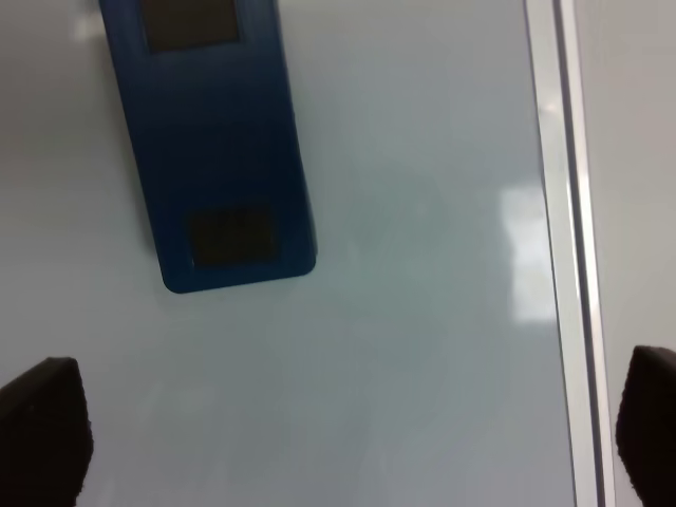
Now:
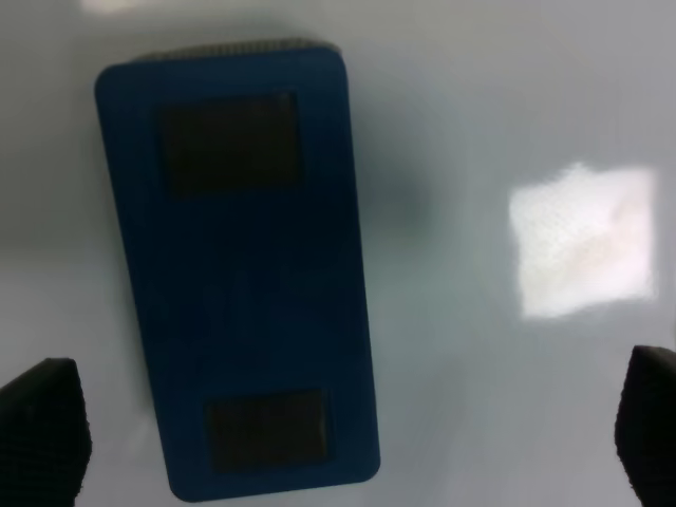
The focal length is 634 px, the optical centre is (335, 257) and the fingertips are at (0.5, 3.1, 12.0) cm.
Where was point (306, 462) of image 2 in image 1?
[263, 258]
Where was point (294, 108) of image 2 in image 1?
out of view
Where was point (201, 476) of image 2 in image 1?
[186, 272]
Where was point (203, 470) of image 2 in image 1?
[188, 268]
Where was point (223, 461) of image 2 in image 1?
[202, 260]
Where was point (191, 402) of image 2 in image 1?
[177, 215]
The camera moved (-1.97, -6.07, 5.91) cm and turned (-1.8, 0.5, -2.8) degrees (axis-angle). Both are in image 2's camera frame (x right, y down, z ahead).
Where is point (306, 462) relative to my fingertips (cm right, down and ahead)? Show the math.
Match in image 1: (263, 258)
Lens distortion: small
Without the rotation = (263, 258) rotated by (1.8, -0.5, 2.8) degrees = (258, 234)
Disparity in y = 234 − 462 = -228 px
Pixels from centre = 234 − 257 = -23 px
Depth = (focal length × move down − pixels from centre × move ahead) ÷ disparity = (634 × (-6.07) − (-23) × 5.91) ÷ (-228) = (-3848.38 − (-135.93)) ÷ (-228) = -3712.45 ÷ (-228) = 16.3 cm
Right of the camera = (x − centre x) × depth ÷ focal length = (306 − 335) × 16.3 ÷ 634 = -0.7 cm
Down from the camera = (y − centre y) × depth ÷ focal length = (462 − 257) × 16.3 ÷ 634 = 5.3 cm
From the fingertips = (right, down, depth) − fingertips = (-0.7, 5.3, 16.3) − (0.5, 3.1, 12.0) = (-1.2, 2.2, 4.3) cm
Between the fingers? no
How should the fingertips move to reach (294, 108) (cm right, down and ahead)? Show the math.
Match in image 1: out of view, so can't triangulate
Depth by eye ≈ 14.3 cm
Right of the camera = (x − centre x) × depth ÷ focal length = (294 − 335) × 14.3 ÷ 634 = -0.9 cm
Down from the camera = (y − centre y) × depth ÷ focal length = (108 − 257) × 14.3 ÷ 634 = -3.4 cm
From the fingertips = (right, down, depth) − fingertips = (-0.9, -3.4, 14.3) − (0.5, 3.1, 12.0) = (-1.4, -6.5, 2.3) cm
Between the fingers? no
